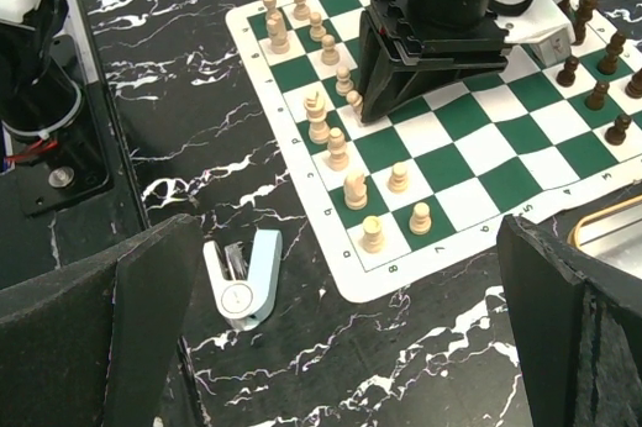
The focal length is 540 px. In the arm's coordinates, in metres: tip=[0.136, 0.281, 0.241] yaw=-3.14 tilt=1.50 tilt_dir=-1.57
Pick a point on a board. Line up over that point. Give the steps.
Board: pixel (501, 148)
Going straight down, the gripper lands at: (378, 406)
Offset right in the image: about 0.103 m
Offset up in the image: about 0.190 m
Image right, in the arm's axes = (cos(yaw), sin(yaw)) = (cos(-3.14), sin(-3.14)) = (-1.000, -0.002)
Image up, in the arm's axes = (-sin(yaw), cos(yaw)) = (0.002, -1.000)
Move = offset right * image right + offset up * image up = 0.103 * (-1.000, -0.002) + 0.190 * (0.002, -1.000) = (-0.103, -0.190) m
New position = tip + move = (0.136, 0.281) + (-0.103, -0.190) = (0.033, 0.091) m
Distance to move = sqrt((-0.103)^2 + (-0.190)^2) = 0.216 m
Lined up already (within 0.02 m)? 0.216 >= 0.02, so no
